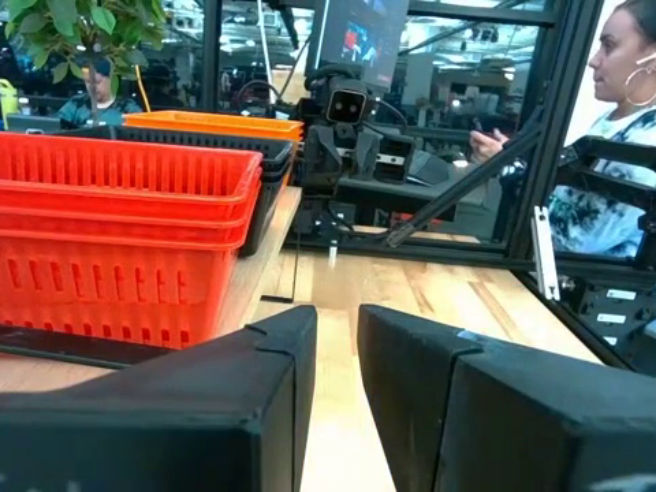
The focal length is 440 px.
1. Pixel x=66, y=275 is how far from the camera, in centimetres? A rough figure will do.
The depth is 18 cm.
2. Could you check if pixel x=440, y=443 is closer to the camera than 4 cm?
No.
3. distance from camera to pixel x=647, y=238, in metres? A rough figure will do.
I'd estimate 0.65 m.
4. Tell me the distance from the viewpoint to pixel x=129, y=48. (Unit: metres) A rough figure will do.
About 0.52 m.
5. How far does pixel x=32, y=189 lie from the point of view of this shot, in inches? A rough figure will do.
I'd estimate 6 in.
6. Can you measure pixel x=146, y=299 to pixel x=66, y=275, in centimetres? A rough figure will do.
About 3 cm, straight-line.
